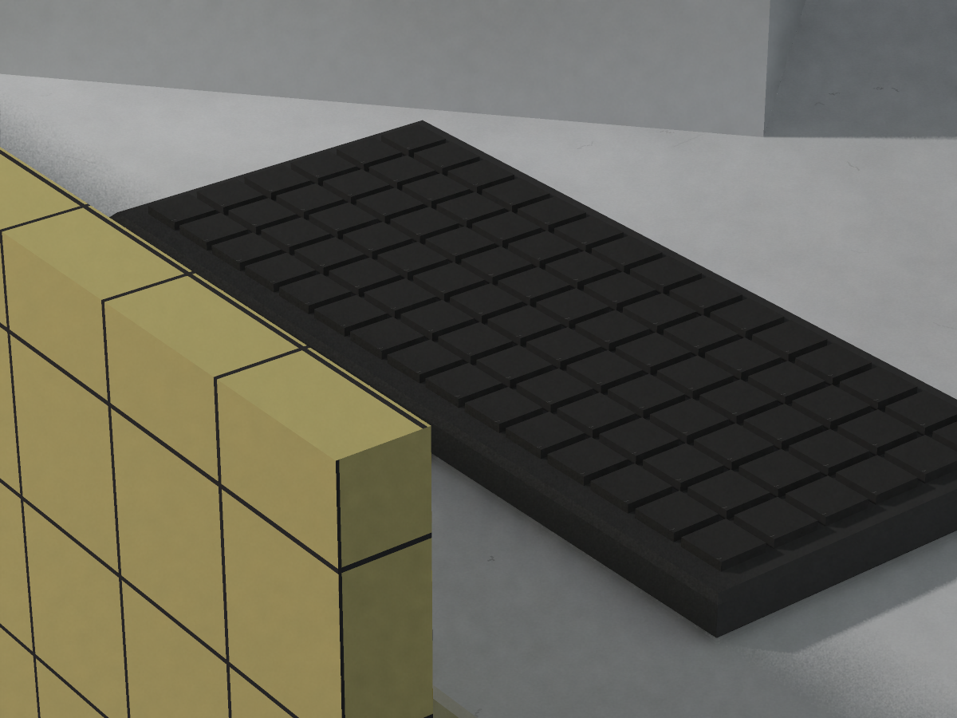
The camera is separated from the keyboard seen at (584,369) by 35.3in.
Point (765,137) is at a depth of 42.9in.
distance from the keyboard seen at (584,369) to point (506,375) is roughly 0.9in
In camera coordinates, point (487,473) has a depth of 33.9in.
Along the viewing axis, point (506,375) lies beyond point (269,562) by 13.9in.
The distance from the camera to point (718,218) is 40.5in.
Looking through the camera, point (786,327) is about 36.2in away.
